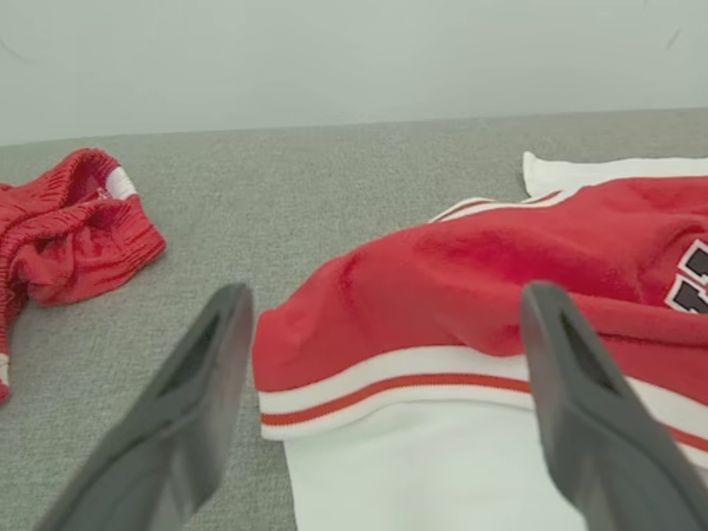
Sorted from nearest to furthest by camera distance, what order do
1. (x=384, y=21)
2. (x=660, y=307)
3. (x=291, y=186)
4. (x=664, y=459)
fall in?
1. (x=664, y=459)
2. (x=660, y=307)
3. (x=291, y=186)
4. (x=384, y=21)

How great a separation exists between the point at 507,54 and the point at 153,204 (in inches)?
14.30

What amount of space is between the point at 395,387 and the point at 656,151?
0.804 feet

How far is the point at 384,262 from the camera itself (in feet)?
0.640

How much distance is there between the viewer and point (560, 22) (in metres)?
0.566

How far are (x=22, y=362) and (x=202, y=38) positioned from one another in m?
0.378

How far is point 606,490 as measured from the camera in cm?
7.3

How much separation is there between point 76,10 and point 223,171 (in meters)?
0.274

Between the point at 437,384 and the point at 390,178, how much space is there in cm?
16.5

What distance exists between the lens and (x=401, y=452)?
0.698 feet

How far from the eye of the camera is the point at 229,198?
34.7cm

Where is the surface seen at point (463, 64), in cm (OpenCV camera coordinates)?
(9.5, -17.6, 58.3)

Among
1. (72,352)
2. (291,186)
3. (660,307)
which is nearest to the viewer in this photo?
(660,307)

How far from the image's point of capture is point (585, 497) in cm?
7.8

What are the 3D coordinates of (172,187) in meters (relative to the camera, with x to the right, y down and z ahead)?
(-0.097, -0.042, 0.363)

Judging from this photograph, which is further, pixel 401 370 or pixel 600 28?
pixel 600 28

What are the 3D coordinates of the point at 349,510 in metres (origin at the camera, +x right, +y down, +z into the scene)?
(-0.001, 0.071, 0.200)

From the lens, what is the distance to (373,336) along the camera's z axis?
202mm

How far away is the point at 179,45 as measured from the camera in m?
0.564

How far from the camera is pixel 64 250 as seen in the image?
11.08 inches

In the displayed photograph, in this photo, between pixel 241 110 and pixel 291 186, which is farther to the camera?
pixel 241 110

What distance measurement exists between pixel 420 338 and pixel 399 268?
0.025 m

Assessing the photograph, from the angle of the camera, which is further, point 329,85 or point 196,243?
point 329,85
